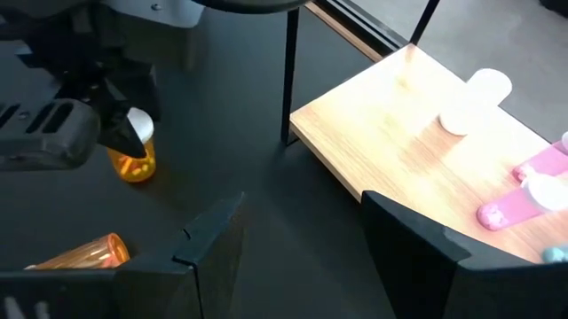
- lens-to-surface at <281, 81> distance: 15.0 inches
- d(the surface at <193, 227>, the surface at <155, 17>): 5.5 inches
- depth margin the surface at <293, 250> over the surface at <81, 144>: 4.9 inches
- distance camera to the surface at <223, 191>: 11.8 inches
